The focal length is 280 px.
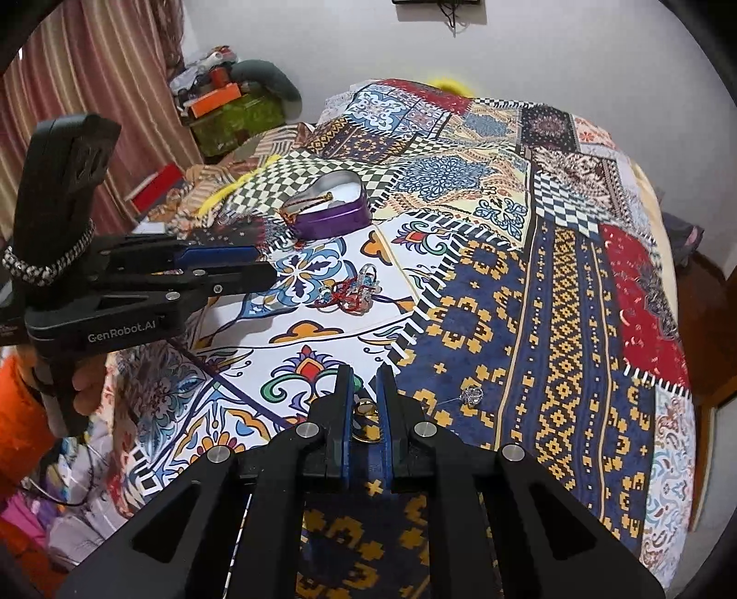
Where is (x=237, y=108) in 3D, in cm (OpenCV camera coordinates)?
(-68.0, -109.8, 120.7)

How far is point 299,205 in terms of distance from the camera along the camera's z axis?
1.053 ft

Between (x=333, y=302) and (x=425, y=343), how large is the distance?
0.068 meters

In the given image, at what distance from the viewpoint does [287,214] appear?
0.281m

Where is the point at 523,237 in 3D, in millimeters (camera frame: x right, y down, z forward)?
(154, -64, 230)

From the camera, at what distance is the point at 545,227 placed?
0.779ft

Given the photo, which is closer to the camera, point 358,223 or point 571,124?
point 358,223

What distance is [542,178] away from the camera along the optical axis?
320 millimetres

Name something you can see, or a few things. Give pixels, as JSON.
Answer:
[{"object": "gold ring", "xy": [365, 417]}]

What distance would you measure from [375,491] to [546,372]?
119mm

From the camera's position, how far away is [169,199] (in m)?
0.817

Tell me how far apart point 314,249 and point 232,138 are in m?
1.561

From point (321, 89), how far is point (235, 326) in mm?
1718

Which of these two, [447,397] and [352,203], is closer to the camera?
[447,397]

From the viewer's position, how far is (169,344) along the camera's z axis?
0.164 metres

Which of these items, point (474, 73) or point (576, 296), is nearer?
point (576, 296)

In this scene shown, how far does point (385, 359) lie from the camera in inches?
5.93

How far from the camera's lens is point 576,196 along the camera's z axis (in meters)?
0.309
